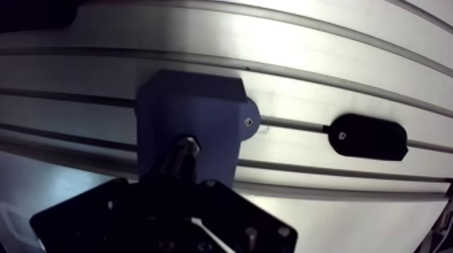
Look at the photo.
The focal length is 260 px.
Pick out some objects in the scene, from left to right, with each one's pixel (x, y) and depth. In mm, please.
1. metal bolt: [196, 150], 178 mm
2. blue plastic bracket: [217, 111], 170 mm
3. metal bolt: [284, 231], 94 mm
4. black plastic part: [353, 135], 237 mm

